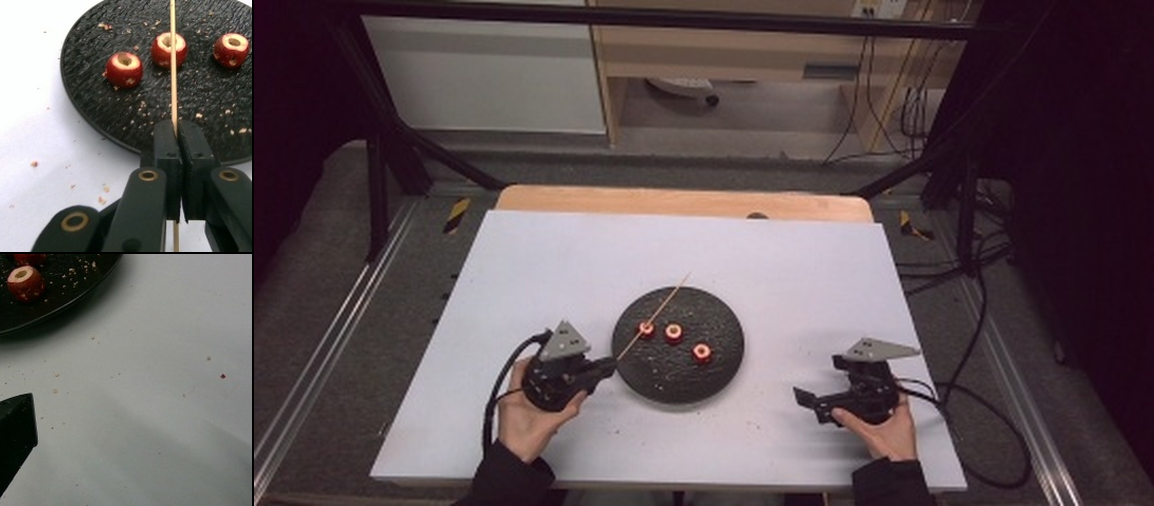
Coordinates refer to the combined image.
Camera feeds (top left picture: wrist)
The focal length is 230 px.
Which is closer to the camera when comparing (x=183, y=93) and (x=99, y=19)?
(x=183, y=93)

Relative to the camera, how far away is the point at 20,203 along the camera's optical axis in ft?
0.504

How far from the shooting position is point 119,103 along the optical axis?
0.176 metres

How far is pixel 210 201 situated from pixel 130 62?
0.455 feet

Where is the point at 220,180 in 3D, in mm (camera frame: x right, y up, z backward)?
(27, -16, -64)

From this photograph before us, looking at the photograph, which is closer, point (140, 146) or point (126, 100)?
point (140, 146)

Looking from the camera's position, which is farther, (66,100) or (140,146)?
(66,100)

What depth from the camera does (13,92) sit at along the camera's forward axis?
202 mm

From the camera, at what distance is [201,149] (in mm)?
76

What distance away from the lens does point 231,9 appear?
23.2cm

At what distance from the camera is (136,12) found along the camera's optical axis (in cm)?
23.5

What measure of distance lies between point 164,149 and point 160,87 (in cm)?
11.8

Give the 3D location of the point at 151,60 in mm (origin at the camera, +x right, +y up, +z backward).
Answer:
(24, 59, -207)

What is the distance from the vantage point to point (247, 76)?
0.193 metres

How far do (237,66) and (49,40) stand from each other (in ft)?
0.598

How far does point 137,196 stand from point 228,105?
144 mm

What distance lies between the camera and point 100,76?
0.190 m
